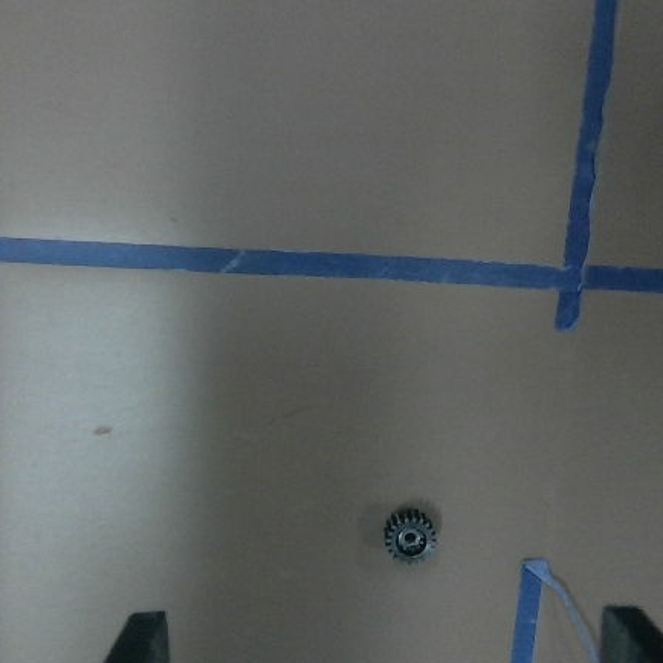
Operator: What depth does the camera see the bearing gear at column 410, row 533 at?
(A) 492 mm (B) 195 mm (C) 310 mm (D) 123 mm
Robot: C
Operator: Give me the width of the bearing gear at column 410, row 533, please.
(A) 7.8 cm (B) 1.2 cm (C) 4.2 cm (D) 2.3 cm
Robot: D
